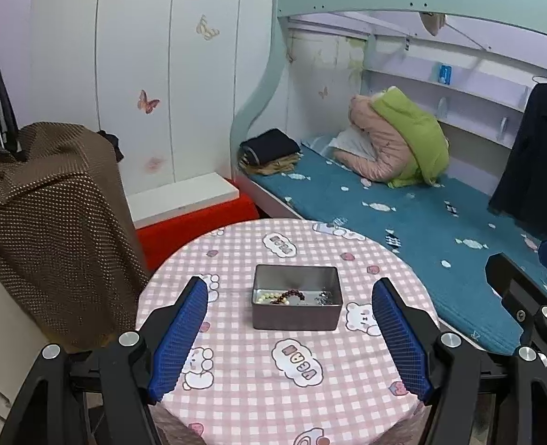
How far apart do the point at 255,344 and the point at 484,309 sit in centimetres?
83.8

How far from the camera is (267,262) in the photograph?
0.613 meters

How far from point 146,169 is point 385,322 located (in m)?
1.627

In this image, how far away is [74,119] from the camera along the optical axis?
1131 millimetres

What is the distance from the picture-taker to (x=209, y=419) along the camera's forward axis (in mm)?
325

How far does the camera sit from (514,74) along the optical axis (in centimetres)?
109.9

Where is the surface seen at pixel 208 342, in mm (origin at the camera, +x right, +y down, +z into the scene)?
(-108, 197, 439)

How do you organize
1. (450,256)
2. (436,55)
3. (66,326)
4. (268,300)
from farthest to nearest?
(436,55)
(450,256)
(66,326)
(268,300)

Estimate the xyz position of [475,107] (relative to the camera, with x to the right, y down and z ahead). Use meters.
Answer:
(1.270, -0.714, 1.392)

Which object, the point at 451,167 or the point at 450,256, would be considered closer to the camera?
the point at 450,256

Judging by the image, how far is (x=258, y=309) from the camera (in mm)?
436

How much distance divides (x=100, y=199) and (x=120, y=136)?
781mm

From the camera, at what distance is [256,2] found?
4.355ft

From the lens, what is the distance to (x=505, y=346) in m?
0.625

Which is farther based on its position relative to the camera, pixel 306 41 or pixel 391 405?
pixel 306 41

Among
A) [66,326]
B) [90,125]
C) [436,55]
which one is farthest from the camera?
[436,55]

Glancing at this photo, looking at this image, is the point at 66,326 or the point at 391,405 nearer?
the point at 391,405

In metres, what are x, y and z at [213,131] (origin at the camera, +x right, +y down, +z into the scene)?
(-0.358, -0.532, 1.625)

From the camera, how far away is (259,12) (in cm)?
137.2

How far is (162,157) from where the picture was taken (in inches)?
59.99

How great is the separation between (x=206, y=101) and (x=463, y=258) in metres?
1.528

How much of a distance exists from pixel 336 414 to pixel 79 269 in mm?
810

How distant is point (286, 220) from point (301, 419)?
50.3cm
